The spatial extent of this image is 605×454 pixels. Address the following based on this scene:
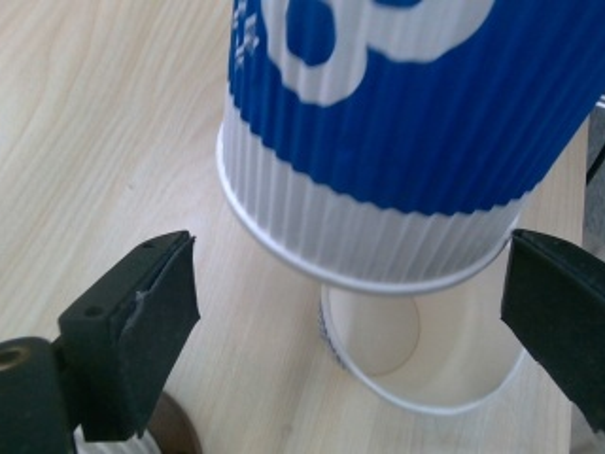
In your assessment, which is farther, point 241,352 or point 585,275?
point 241,352

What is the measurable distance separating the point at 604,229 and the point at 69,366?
132.1 centimetres

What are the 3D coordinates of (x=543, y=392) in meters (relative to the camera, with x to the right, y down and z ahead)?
(0.136, 0.093, 0.227)

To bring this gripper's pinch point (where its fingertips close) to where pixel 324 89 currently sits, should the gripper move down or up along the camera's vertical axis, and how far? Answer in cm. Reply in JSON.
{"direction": "up", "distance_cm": 2.7}

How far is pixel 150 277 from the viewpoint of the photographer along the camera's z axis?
0.08m

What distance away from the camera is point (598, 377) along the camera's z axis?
71 mm

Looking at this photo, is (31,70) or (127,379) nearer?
(127,379)

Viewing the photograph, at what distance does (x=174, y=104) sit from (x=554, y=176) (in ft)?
0.86

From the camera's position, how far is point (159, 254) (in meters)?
0.09

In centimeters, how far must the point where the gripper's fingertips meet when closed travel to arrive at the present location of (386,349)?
13.3

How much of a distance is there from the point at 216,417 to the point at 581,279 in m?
0.18

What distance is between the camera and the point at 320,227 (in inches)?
2.95

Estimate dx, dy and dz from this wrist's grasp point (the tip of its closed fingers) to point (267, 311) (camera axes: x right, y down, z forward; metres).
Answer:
(-0.031, 0.039, 0.114)

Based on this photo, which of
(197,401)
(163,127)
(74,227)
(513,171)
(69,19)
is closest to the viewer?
(513,171)

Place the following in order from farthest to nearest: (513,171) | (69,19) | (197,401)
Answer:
1. (69,19)
2. (197,401)
3. (513,171)

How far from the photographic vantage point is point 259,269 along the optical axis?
234mm

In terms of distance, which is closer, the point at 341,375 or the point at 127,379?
the point at 127,379

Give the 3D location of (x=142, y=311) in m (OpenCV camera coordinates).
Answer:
(-0.028, 0.015, 0.072)

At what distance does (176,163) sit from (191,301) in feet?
0.56

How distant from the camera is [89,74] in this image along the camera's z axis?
266mm

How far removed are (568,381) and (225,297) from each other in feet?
0.58

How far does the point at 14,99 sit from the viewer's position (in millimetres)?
254

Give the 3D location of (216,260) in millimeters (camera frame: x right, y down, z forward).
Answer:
(-49, 19, 234)

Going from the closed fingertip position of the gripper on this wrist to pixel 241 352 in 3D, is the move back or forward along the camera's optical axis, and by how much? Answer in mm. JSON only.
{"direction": "forward", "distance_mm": 105}

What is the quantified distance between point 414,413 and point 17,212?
245 mm

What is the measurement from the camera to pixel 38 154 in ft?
0.80

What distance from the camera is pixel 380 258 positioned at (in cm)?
7.7
